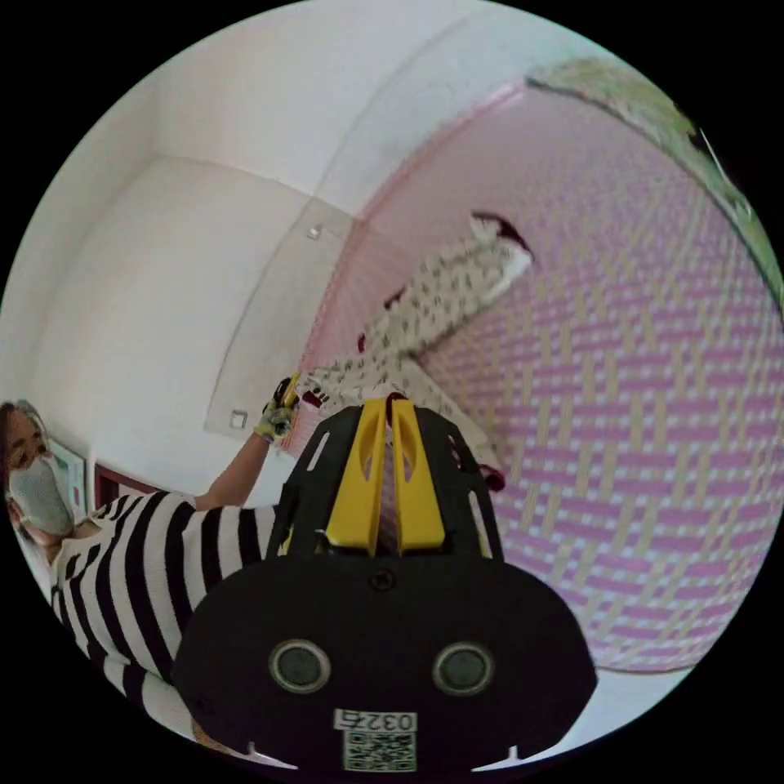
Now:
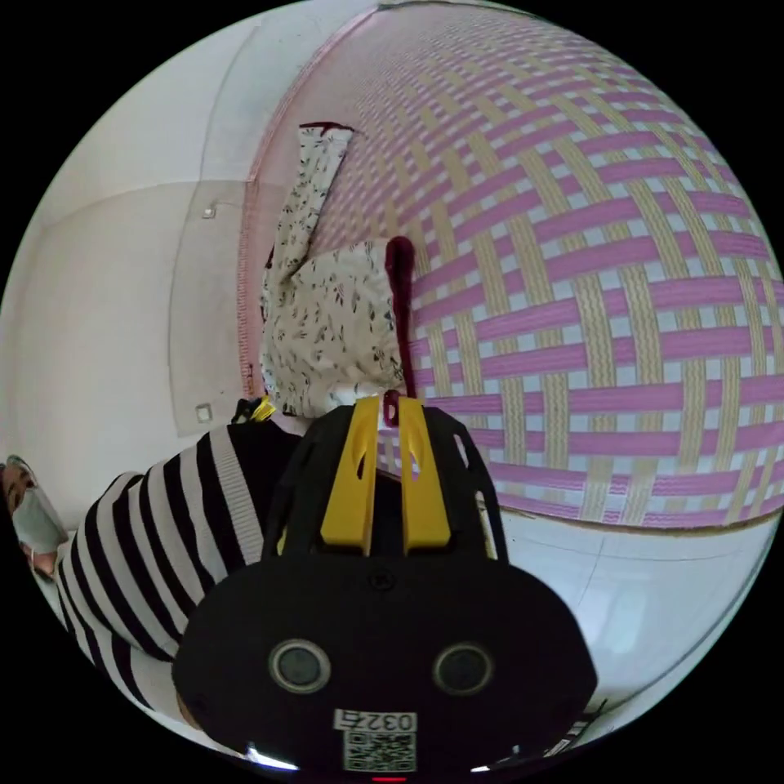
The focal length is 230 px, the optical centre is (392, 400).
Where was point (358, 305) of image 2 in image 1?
hidden
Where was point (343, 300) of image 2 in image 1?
hidden
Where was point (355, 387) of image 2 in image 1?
hidden
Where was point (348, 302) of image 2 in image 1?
hidden
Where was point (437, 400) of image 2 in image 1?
hidden
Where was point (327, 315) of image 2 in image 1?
hidden
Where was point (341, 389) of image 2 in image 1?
hidden
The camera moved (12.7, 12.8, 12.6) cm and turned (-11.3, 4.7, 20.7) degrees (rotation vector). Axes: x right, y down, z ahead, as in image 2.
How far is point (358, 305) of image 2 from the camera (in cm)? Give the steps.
In image 1: hidden, so can't triangulate
Depth by eye ≈ 24.9 cm
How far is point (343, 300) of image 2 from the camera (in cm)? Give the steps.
In image 1: hidden, so can't triangulate
Depth by eye ≈ 27.3 cm
